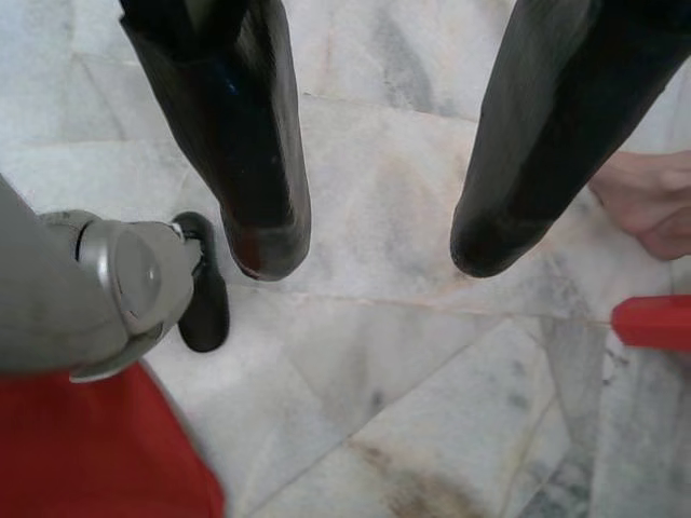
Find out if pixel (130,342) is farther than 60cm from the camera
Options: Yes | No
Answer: No
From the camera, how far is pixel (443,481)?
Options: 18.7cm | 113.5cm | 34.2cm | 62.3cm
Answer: 62.3cm
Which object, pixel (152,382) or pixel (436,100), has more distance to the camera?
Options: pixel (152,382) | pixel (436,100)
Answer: pixel (436,100)
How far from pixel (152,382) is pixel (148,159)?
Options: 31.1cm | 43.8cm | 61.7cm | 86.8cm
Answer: 31.1cm
